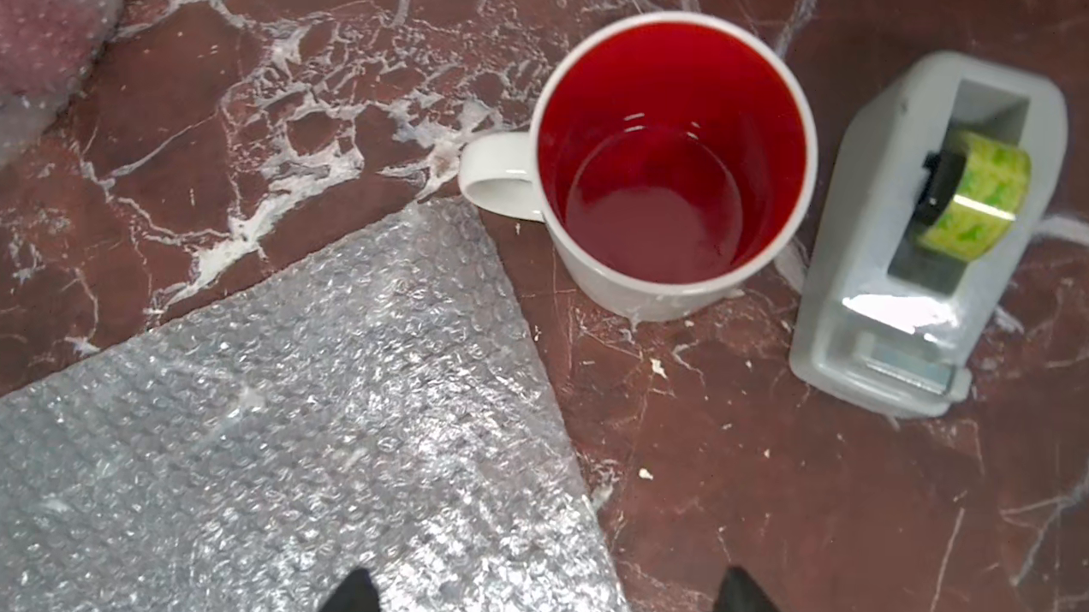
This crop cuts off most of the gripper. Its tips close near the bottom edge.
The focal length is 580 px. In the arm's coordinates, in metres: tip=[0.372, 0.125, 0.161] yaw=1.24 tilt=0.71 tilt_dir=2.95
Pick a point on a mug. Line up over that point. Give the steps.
Mug: at (676, 154)
Where the gripper would land: (585, 491)
Gap right in the picture ≈ 0.042 m
Gap up in the picture ≈ 0.131 m
Picture right, in the arm's axes = (cos(yaw), sin(yaw)) = (cos(1.24), sin(1.24)) = (0.325, 0.946)
Picture up, in the arm's axes = (-sin(yaw), cos(yaw)) = (-0.946, 0.325)
Move = gap right * picture right + gap up * picture up = 0.042 * (0.325, 0.946) + 0.131 * (-0.946, 0.325) = (-0.110, 0.082) m
Goal = tip + move = (0.372, 0.125) + (-0.110, 0.082) = (0.262, 0.207) m
Distance to move = sqrt((-0.110)^2 + 0.082^2) = 0.137 m
Lined up before the move (within 0.02 m)? 0.137 >= 0.02, so no
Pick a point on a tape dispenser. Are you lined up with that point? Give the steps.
Tape dispenser: at (916, 242)
Where the gripper would land: (585, 491)
Gap right in the picture ≈ 0.118 m
Gap up in the picture ≈ 0.083 m
Picture right, in the arm's axes = (cos(yaw), sin(yaw)) = (cos(1.24), sin(1.24)) = (0.325, 0.946)
Picture up, in the arm's axes = (-sin(yaw), cos(yaw)) = (-0.946, 0.325)
Move = gap right * picture right + gap up * picture up = 0.118 * (0.325, 0.946) + 0.083 * (-0.946, 0.325) = (-0.040, 0.139) m
Goal = tip + move = (0.372, 0.125) + (-0.040, 0.139) = (0.332, 0.264) m
Distance to move = sqrt((-0.040)^2 + 0.139^2) = 0.145 m
Lined up (within 0.02 m)? 0.145 >= 0.02, so no
